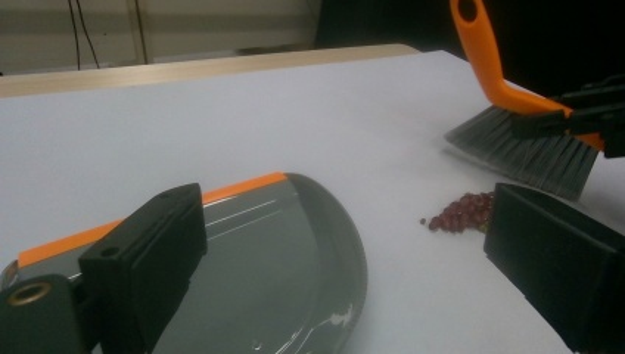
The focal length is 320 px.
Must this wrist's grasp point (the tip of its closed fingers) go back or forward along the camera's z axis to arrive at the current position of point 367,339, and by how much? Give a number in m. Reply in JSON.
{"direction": "forward", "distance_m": 0.067}

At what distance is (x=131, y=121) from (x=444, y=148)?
12.76 inches

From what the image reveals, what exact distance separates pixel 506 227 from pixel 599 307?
2.6 cm

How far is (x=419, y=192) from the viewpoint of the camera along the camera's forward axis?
11.46 inches

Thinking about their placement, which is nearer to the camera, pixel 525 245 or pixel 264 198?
pixel 525 245

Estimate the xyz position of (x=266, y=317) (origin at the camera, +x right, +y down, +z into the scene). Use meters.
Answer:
(-0.026, 0.079, 0.179)

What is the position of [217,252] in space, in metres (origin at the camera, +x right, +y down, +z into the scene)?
(-0.061, 0.048, 0.204)

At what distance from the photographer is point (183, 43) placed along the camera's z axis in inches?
54.68

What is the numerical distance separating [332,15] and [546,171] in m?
1.413

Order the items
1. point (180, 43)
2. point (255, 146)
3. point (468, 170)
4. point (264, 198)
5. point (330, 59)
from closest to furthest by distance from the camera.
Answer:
point (264, 198), point (255, 146), point (468, 170), point (330, 59), point (180, 43)

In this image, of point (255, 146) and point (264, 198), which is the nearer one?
point (264, 198)

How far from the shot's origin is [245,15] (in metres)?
1.479

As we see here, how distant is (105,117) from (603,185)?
1.739 ft

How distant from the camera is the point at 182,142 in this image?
0.948 feet

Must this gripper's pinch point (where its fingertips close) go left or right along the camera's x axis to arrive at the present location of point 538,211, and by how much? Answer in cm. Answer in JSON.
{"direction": "right", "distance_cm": 4.3}

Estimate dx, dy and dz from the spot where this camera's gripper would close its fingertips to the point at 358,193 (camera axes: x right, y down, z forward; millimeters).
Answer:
(30, 7, 162)

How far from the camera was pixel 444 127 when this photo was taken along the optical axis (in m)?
0.400

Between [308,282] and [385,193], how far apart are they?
0.117m

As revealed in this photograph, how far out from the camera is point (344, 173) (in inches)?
11.57

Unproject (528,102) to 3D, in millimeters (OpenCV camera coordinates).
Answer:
(195, -68, 287)

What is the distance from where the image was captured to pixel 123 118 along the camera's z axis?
0.984ft

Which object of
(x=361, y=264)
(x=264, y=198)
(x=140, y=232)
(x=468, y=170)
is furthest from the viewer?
(x=468, y=170)

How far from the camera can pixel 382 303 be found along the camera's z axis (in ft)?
0.655

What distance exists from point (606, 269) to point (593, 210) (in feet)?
1.127

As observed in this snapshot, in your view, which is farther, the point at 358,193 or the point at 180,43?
the point at 180,43

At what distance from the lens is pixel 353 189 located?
279mm

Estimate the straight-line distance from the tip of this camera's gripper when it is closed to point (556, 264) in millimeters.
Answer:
63
